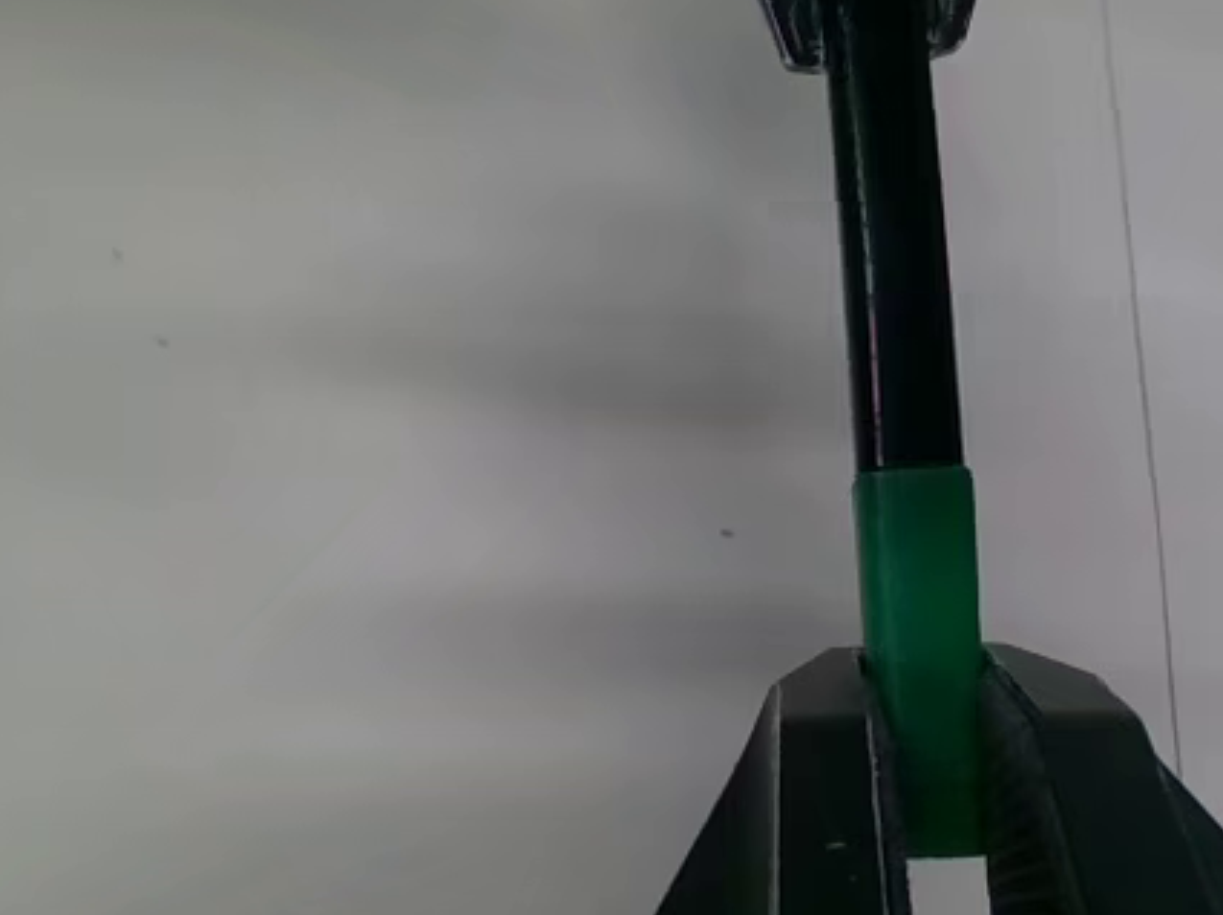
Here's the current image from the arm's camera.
(1) What is the longest dimension of the bright green cap?
Solution: about 1.3 inches
(2) What's the as-the-crow-flies distance from the black barrel to the bright green cap?
Solution: about 1.3 inches
